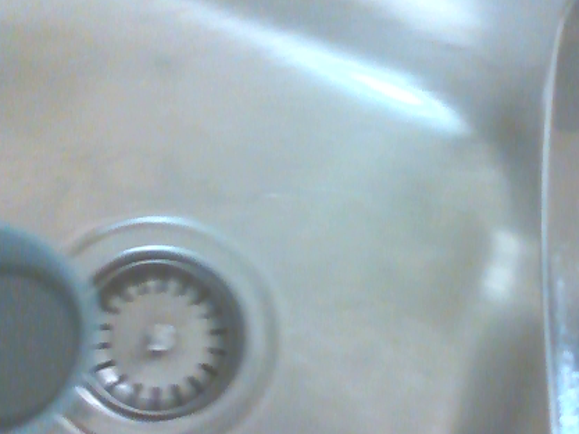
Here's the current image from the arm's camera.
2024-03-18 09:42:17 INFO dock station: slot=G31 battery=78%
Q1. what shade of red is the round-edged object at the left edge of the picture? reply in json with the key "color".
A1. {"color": "it's not red, it's a grayish blue-green"}

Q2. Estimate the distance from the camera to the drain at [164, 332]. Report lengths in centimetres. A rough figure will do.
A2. 41 cm

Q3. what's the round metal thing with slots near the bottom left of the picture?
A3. it's a sink drain with a strainer in it.

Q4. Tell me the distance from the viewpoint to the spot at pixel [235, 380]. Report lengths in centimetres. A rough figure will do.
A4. 41 cm

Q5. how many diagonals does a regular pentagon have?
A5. five diagonals

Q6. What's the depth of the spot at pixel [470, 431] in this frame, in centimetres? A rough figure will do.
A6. 41 cm

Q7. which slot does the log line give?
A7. the log line gives slot G31.

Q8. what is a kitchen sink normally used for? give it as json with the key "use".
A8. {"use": "washing dishes and rinsing food"}

